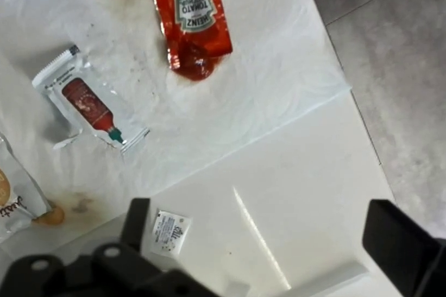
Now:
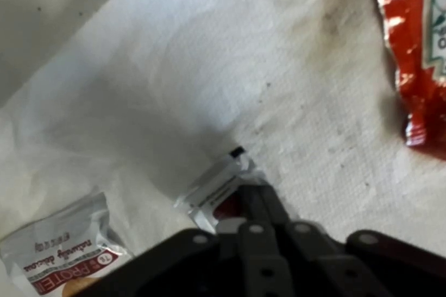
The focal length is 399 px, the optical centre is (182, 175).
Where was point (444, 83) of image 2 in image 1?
[186, 33]
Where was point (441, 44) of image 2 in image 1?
[183, 10]
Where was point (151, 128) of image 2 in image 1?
[17, 48]
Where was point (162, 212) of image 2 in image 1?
[26, 108]
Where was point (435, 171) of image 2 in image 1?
[190, 87]
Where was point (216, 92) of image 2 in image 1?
[60, 27]
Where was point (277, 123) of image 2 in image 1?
[99, 51]
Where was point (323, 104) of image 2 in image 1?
[124, 40]
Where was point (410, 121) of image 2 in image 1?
[169, 53]
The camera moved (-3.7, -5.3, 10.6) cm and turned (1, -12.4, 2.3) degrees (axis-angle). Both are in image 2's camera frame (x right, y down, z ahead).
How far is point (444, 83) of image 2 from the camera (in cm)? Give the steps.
In image 1: (186, 33)
Lens distortion: small
Corrected for the turn = (186, 33) rotated by (-1, 12.4, -2.3) degrees = (268, 36)
Disparity in x = 268 - 444 = -176 px
Pixels from centre = 268 - 182 = 86 px
Depth = (focal length · move right - pixels from centre · move ahead) / disparity = (399 · (-3.7) - 86 · 10.6) / (-176) = (-1476.3 - 911.6) / (-176) = -2387.9 / (-176) = 13.6 cm
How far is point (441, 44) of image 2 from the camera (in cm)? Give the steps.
In image 1: (183, 10)
Lens distortion: small
Corrected for the turn = (183, 10) rotated by (-1, 12.4, -2.3) degrees = (264, 13)
Disparity in x = 264 - 441 = -177 px
Pixels from centre = 264 - 182 = 82 px
Depth = (focal length · move right - pixels from centre · move ahead) / disparity = (399 · (-3.7) - 82 · 10.6) / (-177) = (-1476.3 - 869.2) / (-177) = -2345.5 / (-177) = 13.3 cm
